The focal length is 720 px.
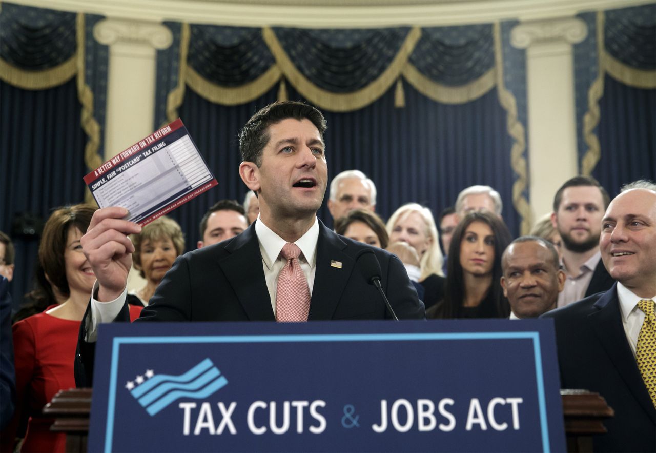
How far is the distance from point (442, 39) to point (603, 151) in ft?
6.78

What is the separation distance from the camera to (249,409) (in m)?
1.12

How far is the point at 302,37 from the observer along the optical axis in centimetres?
785

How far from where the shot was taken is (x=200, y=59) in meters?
7.73

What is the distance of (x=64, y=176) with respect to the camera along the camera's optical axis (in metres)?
7.49

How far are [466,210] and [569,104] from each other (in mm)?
3548

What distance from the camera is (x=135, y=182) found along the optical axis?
67.2 inches

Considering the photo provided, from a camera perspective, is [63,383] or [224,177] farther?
[224,177]

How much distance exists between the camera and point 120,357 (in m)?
1.14

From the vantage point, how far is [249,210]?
4324 mm

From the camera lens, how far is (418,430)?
3.66ft

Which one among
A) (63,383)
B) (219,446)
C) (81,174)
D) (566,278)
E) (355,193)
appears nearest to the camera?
(219,446)

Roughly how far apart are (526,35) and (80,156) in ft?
16.0

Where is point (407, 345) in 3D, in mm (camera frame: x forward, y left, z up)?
(1162, -129, -192)

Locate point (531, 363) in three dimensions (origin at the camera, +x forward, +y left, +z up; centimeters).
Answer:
(115, -33, -22)

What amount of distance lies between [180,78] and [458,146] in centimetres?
310

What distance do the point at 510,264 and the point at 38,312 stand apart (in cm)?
205

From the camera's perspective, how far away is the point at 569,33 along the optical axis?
7430 millimetres

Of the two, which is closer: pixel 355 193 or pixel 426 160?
pixel 355 193

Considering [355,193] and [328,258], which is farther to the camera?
[355,193]

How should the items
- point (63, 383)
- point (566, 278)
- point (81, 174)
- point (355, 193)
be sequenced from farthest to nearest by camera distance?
point (81, 174)
point (355, 193)
point (566, 278)
point (63, 383)

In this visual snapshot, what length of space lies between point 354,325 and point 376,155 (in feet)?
22.8

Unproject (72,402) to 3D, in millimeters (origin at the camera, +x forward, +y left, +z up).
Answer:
(1205, 431, -296)
